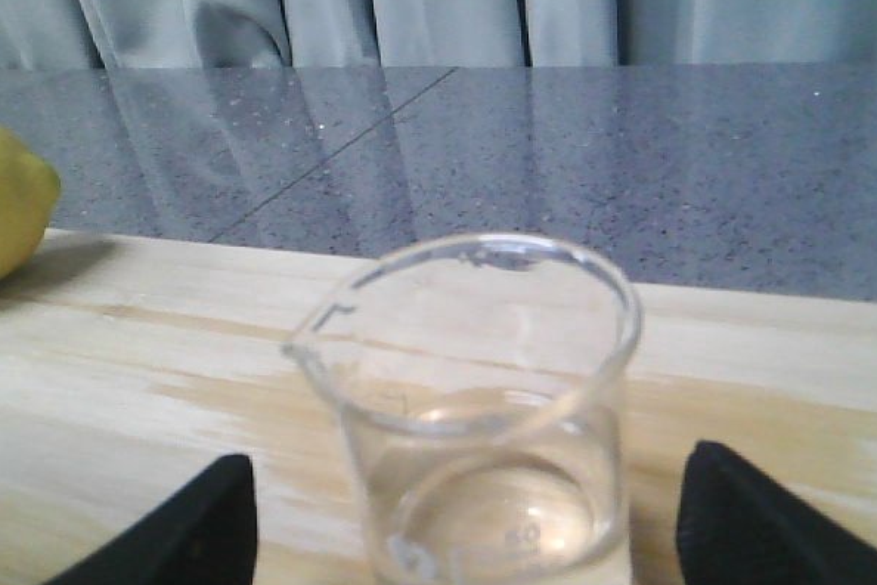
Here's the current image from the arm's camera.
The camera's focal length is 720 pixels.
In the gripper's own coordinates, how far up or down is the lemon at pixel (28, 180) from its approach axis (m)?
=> You'd move 0.022 meters up.
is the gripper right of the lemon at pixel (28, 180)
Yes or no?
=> yes
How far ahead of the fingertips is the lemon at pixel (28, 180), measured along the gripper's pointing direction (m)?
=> The lemon at pixel (28, 180): 0.152 meters.
